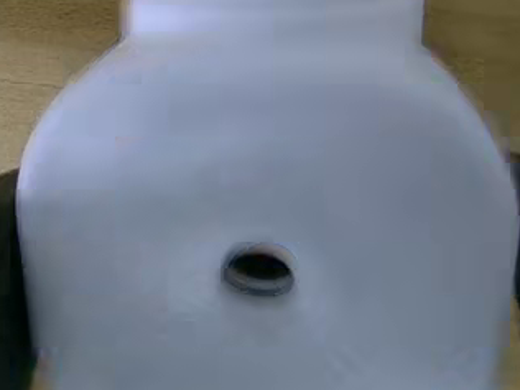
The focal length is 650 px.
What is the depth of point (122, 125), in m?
0.069
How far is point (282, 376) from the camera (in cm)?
7.6
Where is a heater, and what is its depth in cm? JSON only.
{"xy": [262, 267], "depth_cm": 7.7}
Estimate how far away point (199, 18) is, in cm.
7.1
